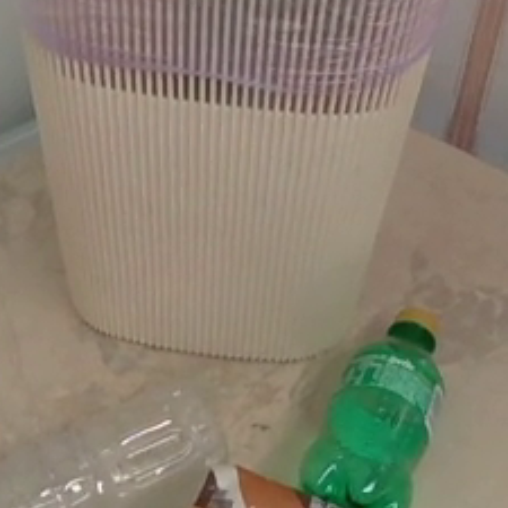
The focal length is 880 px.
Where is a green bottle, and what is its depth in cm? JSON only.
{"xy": [360, 461], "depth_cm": 46.5}
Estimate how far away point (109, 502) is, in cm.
44.0
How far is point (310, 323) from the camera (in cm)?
57.6
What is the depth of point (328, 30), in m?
0.420
